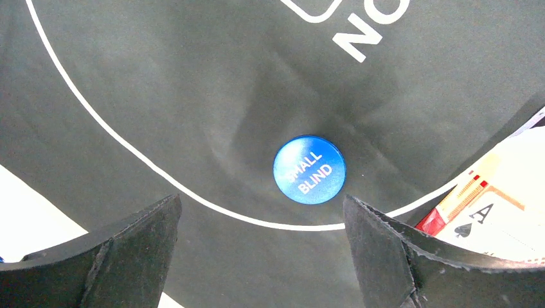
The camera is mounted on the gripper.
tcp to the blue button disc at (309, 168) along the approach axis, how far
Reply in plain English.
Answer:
Around 3.6 cm to go.
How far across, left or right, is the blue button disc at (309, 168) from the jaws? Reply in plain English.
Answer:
Roughly 3.0 cm right.
